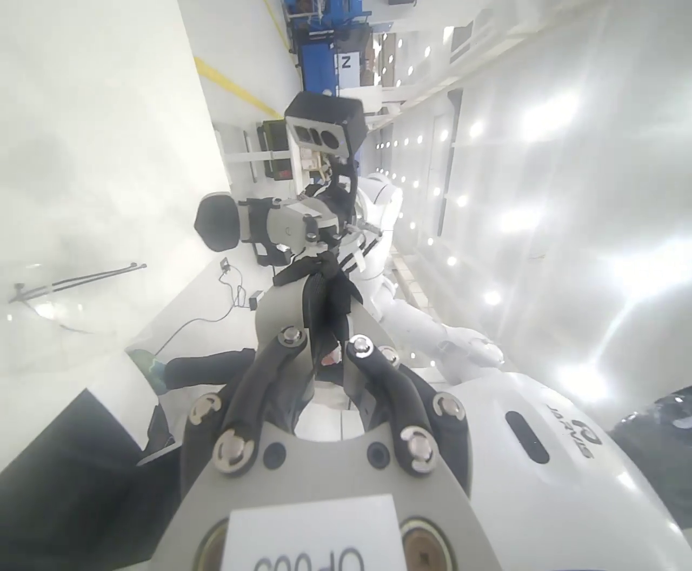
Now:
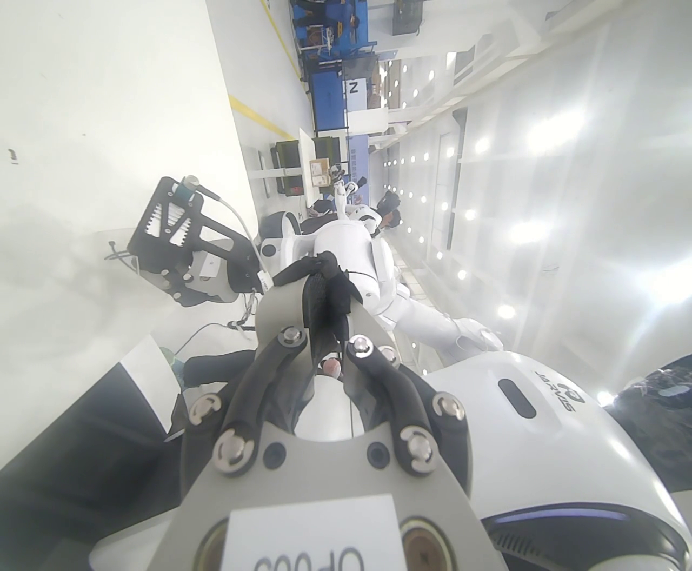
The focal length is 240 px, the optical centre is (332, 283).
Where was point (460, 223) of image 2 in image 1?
[451, 209]
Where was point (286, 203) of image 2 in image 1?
[274, 187]
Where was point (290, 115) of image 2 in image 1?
[276, 91]
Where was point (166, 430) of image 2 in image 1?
[142, 449]
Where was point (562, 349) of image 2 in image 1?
[544, 335]
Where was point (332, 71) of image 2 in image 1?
[324, 42]
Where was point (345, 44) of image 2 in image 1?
[337, 13]
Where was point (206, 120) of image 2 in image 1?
[168, 103]
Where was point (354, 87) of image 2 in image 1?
[347, 61]
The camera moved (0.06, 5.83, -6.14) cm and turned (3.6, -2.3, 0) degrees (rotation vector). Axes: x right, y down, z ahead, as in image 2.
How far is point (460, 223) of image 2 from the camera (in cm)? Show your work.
Match in image 1: (451, 209)
Lens distortion: small
With the camera's turn undone = (451, 209) rotated by (-3.6, 2.3, 0) degrees = (461, 224)
Parallax in x = 461 - 460 = 1 px, too small to triangulate
Depth by eye ≈ 571.2 cm
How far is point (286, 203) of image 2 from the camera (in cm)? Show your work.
Match in image 1: (274, 187)
Lens distortion: small
With the camera's turn undone = (274, 187) rotated by (-3.6, 2.3, 0) degrees = (285, 205)
Parallax in y = 205 - 203 = 2 px, too small to triangulate
Depth by eye ≈ 329.1 cm
